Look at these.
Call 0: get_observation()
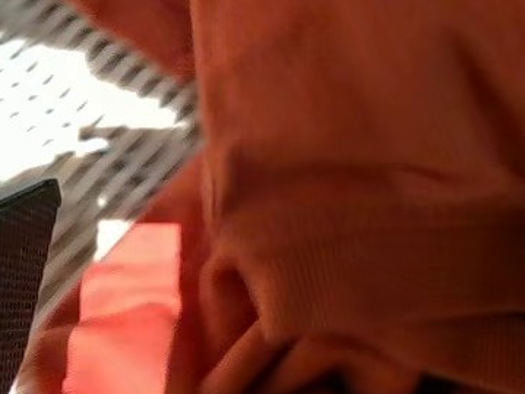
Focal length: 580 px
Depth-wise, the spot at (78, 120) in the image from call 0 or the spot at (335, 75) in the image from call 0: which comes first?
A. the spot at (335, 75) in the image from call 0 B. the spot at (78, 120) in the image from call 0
A. the spot at (335, 75) in the image from call 0
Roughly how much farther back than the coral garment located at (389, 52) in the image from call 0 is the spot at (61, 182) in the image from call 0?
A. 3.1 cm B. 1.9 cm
A. 3.1 cm
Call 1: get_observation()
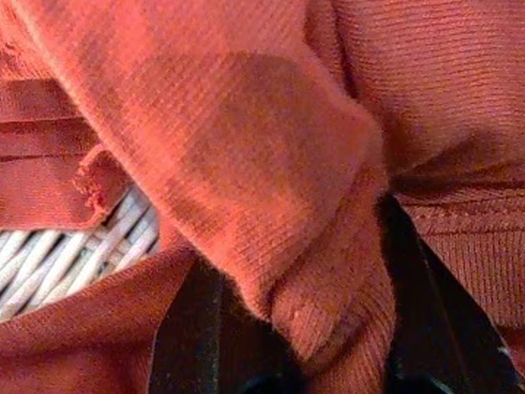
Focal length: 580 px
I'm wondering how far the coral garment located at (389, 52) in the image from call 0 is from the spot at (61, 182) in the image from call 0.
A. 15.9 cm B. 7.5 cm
B. 7.5 cm
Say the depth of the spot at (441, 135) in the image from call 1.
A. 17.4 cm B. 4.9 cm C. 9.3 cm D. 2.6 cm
C. 9.3 cm
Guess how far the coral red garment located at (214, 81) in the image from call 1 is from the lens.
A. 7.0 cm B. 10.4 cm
A. 7.0 cm
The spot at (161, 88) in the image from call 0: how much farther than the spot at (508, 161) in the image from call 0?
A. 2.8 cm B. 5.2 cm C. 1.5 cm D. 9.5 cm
A. 2.8 cm
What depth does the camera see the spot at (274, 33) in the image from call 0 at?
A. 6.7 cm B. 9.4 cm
B. 9.4 cm
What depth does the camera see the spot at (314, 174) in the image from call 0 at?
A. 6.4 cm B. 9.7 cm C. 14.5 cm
B. 9.7 cm
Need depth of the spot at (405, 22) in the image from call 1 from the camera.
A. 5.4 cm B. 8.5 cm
B. 8.5 cm
